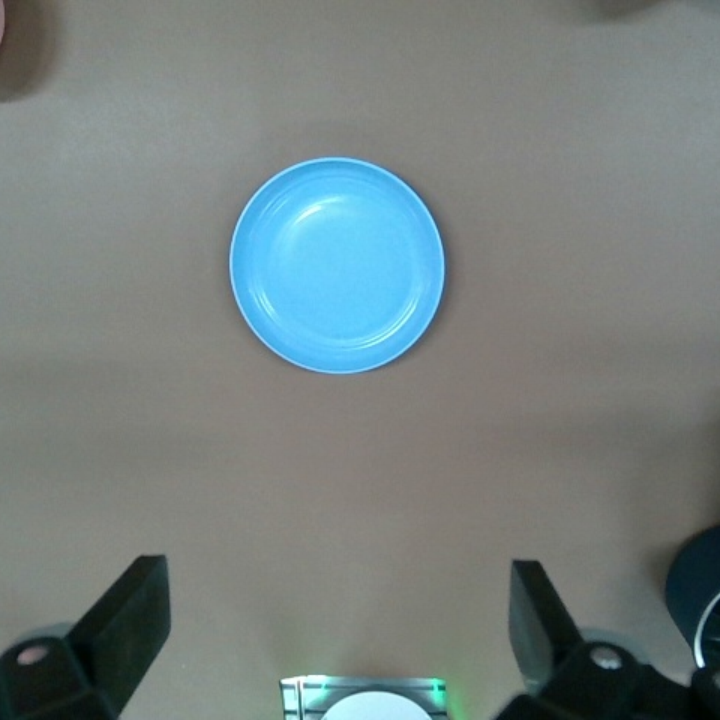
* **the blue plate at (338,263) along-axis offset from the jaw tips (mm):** 402
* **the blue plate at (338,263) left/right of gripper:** left
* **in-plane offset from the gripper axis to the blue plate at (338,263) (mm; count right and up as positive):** -28, 108
